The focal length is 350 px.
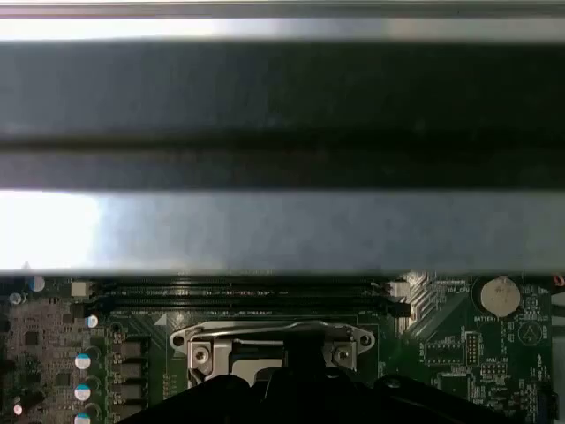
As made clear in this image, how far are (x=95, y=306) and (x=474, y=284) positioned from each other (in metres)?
0.186

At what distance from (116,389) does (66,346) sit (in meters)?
0.034

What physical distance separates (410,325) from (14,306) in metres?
0.201

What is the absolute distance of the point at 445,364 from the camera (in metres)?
0.176

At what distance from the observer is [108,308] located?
0.564 ft

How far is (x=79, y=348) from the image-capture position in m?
0.176

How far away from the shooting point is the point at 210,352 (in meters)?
0.171

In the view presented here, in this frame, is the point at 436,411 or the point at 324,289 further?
the point at 324,289

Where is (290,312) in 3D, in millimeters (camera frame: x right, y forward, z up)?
(5, 175, -48)

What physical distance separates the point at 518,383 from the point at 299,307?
0.389 feet

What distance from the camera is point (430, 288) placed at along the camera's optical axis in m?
0.177

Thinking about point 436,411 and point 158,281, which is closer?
point 436,411

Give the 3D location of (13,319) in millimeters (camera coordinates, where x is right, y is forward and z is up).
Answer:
(-135, 176, -52)

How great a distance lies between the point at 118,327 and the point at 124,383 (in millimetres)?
27

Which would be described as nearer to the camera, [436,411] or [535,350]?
[436,411]

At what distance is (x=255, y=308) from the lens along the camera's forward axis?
175 millimetres

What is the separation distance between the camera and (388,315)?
17.7cm

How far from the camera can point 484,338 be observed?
17.7cm

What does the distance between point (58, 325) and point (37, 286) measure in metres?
0.023

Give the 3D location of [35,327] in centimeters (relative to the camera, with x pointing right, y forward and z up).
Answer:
(-12.4, 17.5, -5.6)

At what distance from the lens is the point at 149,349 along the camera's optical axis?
176 mm
